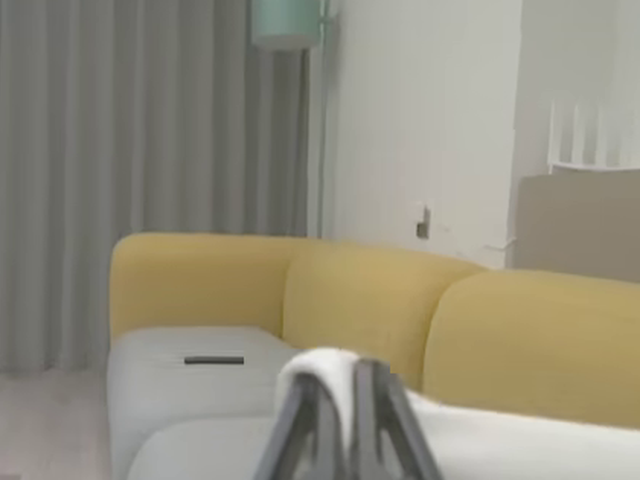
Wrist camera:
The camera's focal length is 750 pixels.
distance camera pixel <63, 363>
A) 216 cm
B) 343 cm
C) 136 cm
B)
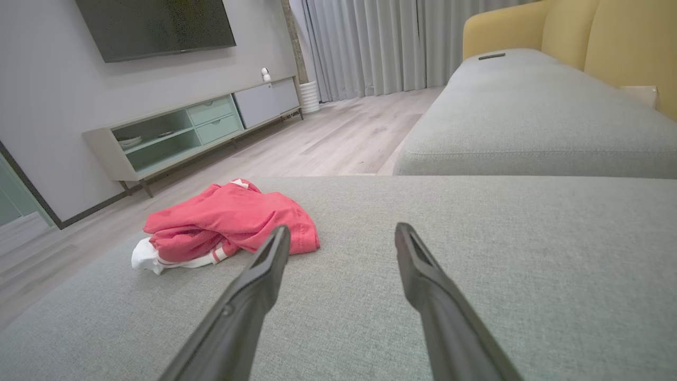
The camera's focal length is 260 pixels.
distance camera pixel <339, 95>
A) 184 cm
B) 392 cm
B)
